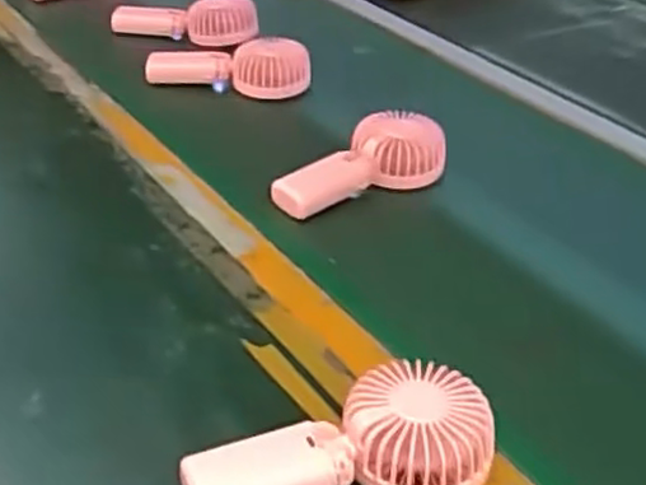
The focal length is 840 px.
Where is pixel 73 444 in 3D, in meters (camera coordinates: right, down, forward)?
(-0.154, 0.124, 0.508)

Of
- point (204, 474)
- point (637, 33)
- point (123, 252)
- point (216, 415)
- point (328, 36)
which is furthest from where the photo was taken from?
point (637, 33)

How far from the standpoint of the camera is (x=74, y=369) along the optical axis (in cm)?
56.1

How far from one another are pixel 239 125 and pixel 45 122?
226 mm

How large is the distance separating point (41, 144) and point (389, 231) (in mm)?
358

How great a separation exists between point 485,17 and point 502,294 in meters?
0.68

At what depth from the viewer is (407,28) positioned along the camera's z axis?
109.4 cm

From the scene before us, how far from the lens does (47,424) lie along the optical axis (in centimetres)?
52.0

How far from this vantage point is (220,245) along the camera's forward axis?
27.19 inches

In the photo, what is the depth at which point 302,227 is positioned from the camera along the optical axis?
2.479 feet

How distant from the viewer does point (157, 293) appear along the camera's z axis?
636 millimetres

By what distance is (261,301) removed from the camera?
2.082ft

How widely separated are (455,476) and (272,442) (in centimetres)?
10.5

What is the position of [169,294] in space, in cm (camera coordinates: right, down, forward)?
(-11.7, 3.9, 63.3)

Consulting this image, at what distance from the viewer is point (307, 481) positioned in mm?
476

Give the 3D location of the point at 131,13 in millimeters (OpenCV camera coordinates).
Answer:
(-243, -290, 1035)

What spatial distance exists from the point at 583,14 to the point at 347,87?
0.46 metres

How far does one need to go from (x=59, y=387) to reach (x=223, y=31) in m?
0.60

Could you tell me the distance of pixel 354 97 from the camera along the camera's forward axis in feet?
3.15

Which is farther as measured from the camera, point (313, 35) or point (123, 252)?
point (313, 35)

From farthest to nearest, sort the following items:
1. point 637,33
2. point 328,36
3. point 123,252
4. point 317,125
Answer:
point 637,33
point 328,36
point 317,125
point 123,252

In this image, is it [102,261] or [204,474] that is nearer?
[204,474]

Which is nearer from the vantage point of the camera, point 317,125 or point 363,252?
point 363,252
